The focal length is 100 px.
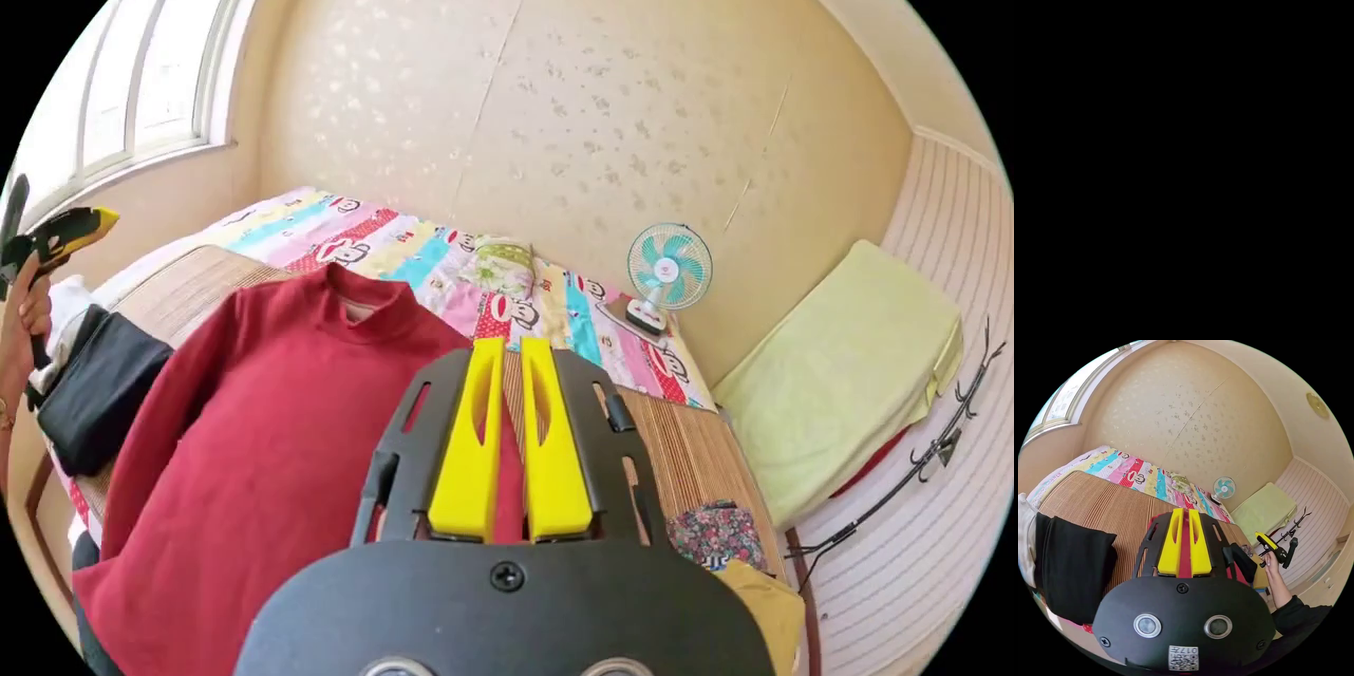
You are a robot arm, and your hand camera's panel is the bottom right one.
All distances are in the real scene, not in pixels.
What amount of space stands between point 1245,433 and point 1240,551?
220.2 cm

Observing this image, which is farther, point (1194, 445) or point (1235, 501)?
point (1235, 501)

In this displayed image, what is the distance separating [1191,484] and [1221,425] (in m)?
1.31

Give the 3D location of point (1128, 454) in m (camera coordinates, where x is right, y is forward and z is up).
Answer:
(-1.036, 1.382, 0.997)

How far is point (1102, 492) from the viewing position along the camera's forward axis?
60.3cm

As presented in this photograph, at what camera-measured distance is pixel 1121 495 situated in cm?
71.3

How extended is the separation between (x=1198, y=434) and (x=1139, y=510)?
160.8 cm

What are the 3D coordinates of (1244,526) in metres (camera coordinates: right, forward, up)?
(1.556, 2.400, -0.412)

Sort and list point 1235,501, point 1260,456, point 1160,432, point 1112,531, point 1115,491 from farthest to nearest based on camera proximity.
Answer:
point 1235,501, point 1260,456, point 1160,432, point 1115,491, point 1112,531

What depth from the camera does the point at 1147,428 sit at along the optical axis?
47.07 inches

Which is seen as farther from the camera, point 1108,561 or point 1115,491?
point 1115,491

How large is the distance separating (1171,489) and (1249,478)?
2.07 metres

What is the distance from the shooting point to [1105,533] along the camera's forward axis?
1.177 feet

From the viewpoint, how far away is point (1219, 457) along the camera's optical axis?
5.670ft

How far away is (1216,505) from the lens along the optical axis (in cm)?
184.7

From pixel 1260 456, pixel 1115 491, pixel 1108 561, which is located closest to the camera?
pixel 1108 561

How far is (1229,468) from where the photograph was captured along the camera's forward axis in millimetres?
1911

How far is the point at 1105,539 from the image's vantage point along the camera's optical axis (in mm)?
338

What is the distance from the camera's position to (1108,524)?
48.3cm

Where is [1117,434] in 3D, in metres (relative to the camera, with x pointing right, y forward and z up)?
(-1.204, 1.103, 1.298)

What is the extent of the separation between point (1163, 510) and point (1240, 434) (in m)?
2.10

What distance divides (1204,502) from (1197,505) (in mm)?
291
